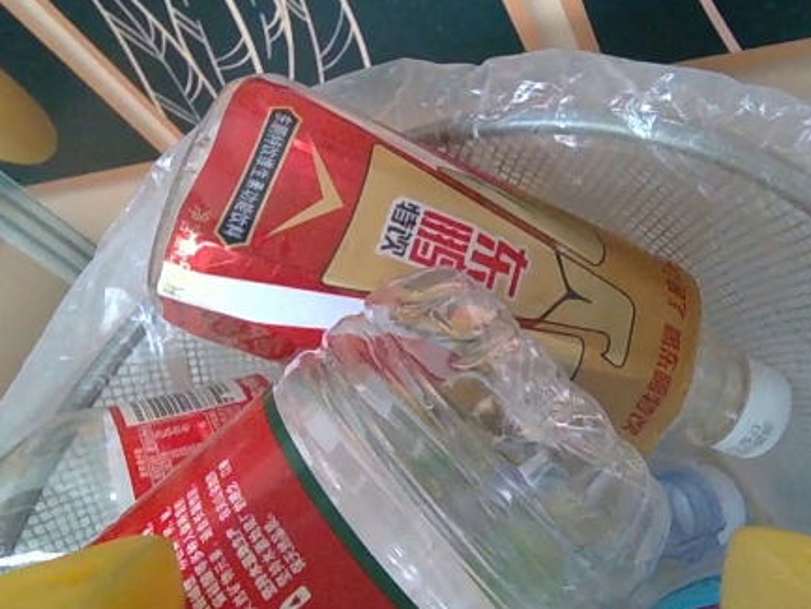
From the end effector fingertips to the red-and-gold bottle at x=341, y=216 it is 10 cm.
The approach-axis offset between the TCP and the red-labelled bottle at x=396, y=534 is 1 cm.
